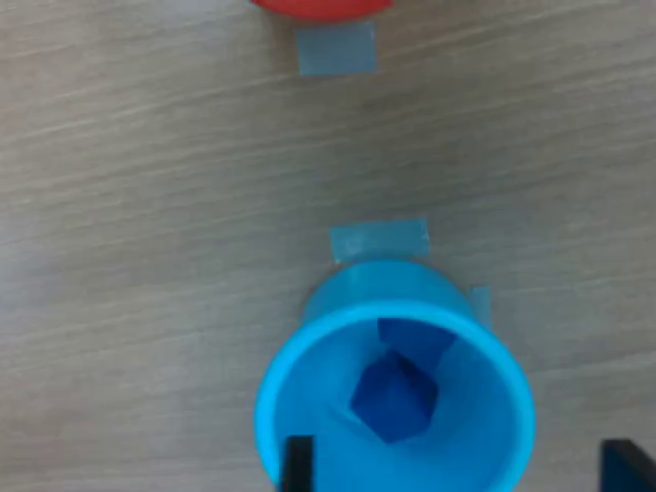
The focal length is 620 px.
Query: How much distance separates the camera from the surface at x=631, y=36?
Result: Around 25.0 cm
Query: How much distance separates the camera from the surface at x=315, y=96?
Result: Around 26.5 cm
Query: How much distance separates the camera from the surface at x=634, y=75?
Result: Around 25.4 cm
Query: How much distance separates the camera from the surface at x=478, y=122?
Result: Around 26.4 cm
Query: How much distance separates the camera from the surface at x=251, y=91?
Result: Around 26.6 cm
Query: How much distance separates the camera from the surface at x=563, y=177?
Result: Around 26.8 cm
